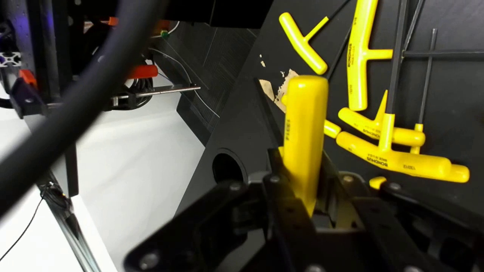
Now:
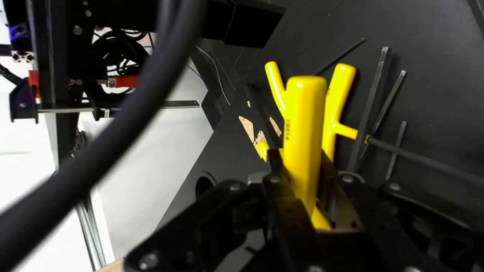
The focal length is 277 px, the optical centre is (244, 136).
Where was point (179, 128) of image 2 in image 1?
[159, 136]
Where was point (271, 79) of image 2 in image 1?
[288, 29]
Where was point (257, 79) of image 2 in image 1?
[269, 35]
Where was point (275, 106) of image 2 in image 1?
[296, 54]
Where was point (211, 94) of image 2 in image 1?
[185, 98]
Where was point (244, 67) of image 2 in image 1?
[213, 65]
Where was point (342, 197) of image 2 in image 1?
on the gripper
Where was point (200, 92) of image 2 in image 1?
[173, 98]
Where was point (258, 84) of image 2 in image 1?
[271, 40]
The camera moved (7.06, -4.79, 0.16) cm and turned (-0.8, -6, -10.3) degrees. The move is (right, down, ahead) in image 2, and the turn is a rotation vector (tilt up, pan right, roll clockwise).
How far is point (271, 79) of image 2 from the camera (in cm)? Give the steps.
In image 1: (288, 29)
Lens distortion: small
Without the rotation = (288, 29) rotated by (0.8, 6, 10.3) degrees = (338, 34)
Disparity in x = 338 - 271 = 67 px
Pixels from centre = 338 - 244 = 94 px
Depth = (focal length * move right - pixels from centre * move ahead) / disparity = (277 * 7.06 - 94 * 0.16) / 67 = (1955.62 - 15.04) / 67 = 1940.58 / 67 = 29.0 cm
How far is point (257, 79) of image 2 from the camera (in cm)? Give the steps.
In image 1: (269, 35)
Lens distortion: small
Without the rotation = (269, 35) rotated by (0.8, 6, 10.3) degrees = (317, 38)
Disparity in x = 317 - 257 = 60 px
Pixels from centre = 317 - 244 = 73 px
Depth = (focal length * move right - pixels from centre * move ahead) / disparity = (277 * 7.06 - 73 * 0.16) / 60 = (1955.62 - 11.68) / 60 = 1943.94 / 60 = 32.4 cm
